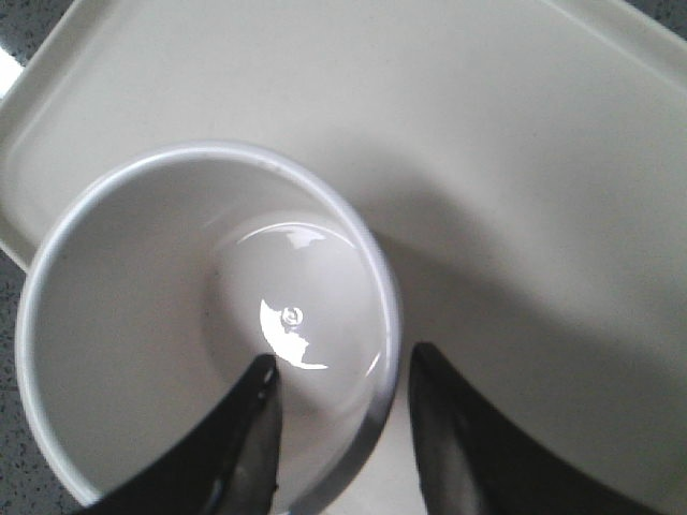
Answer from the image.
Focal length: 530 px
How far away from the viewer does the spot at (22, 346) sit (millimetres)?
roughly 132 millimetres

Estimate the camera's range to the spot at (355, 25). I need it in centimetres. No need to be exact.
roughly 21 centimetres

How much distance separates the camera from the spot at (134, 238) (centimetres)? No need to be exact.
roughly 16 centimetres

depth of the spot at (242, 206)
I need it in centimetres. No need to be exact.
roughly 18 centimetres

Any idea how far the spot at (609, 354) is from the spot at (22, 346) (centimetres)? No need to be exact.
roughly 18 centimetres

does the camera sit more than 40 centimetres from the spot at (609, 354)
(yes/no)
no

